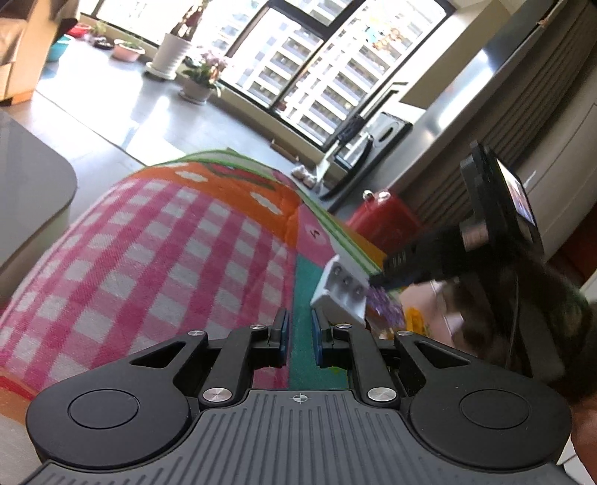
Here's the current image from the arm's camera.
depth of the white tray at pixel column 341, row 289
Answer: ~23.8 centimetres
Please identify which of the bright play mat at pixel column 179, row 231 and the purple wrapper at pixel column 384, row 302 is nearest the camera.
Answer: the bright play mat
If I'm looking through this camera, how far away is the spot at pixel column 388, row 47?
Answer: ~221.6 centimetres
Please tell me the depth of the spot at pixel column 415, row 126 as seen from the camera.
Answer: ~114.7 centimetres
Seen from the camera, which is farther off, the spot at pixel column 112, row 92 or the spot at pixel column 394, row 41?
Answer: the spot at pixel column 394, row 41
